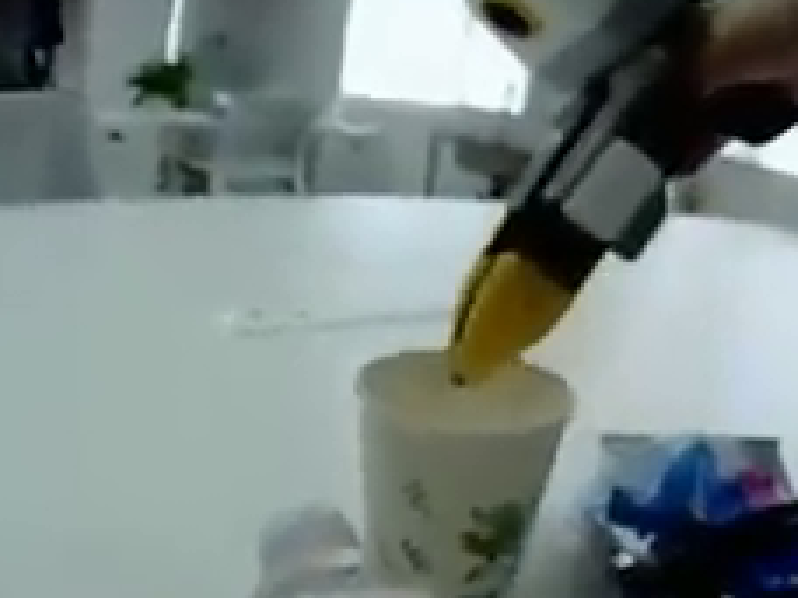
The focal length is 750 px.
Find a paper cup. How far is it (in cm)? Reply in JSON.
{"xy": [456, 463], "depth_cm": 21.5}
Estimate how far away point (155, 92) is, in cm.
316.6
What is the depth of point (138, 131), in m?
2.828
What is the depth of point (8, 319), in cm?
44.6
